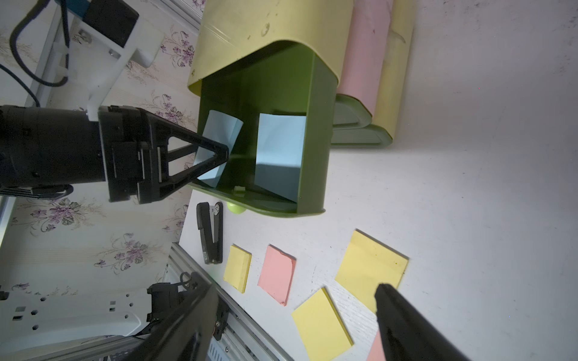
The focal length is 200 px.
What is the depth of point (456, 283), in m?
0.219
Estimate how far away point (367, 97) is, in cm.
20.5
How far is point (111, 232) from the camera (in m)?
0.614
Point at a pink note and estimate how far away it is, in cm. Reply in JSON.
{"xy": [275, 277], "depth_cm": 38.0}
